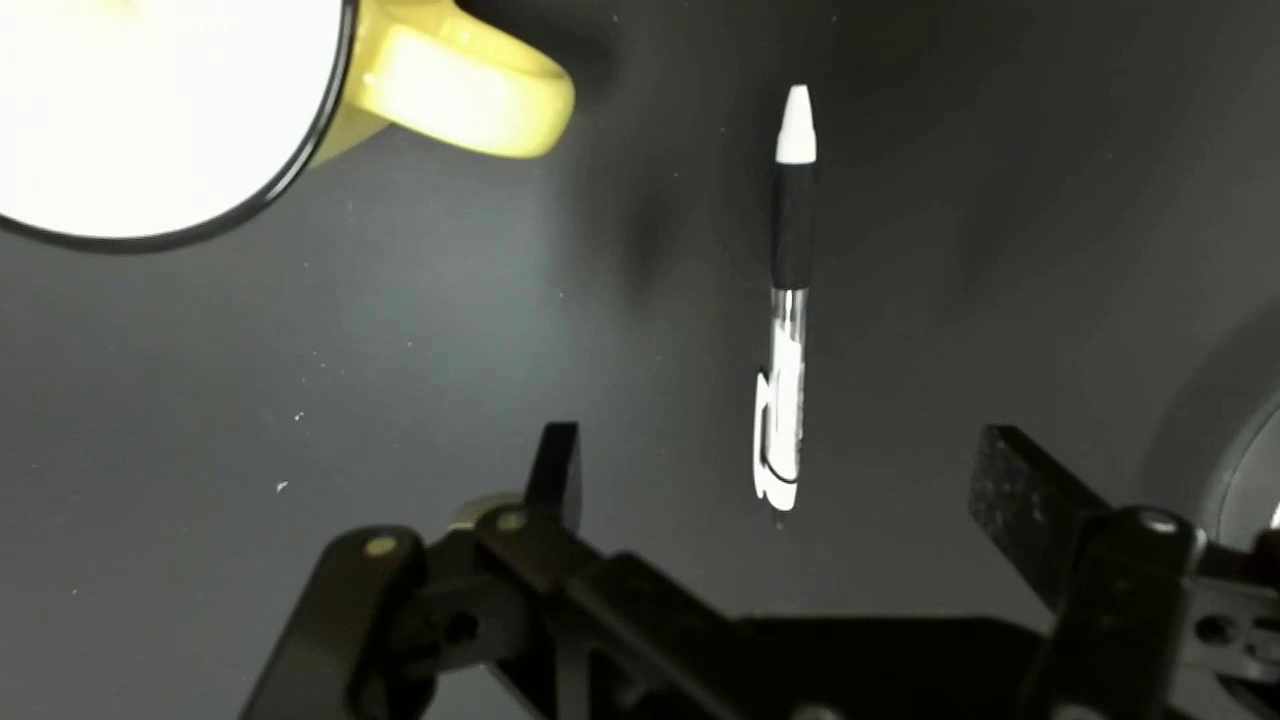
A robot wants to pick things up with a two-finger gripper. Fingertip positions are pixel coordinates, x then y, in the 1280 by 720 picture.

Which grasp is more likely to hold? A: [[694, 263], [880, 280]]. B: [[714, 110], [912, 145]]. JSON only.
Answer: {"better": "A", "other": "off_balance"}

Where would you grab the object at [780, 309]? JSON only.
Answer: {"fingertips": [[722, 312], [852, 327]]}

